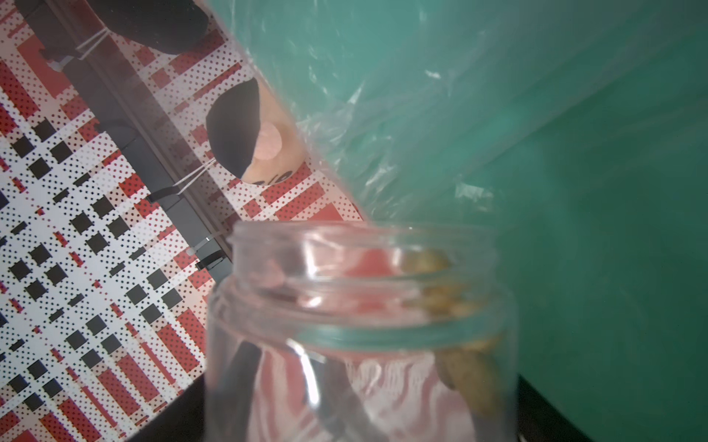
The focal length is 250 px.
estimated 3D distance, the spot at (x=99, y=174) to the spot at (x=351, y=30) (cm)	40.9
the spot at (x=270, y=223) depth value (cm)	33.6
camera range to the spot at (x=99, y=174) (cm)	32.3
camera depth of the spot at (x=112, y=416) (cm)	35.0
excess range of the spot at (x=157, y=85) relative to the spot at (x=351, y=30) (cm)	23.2
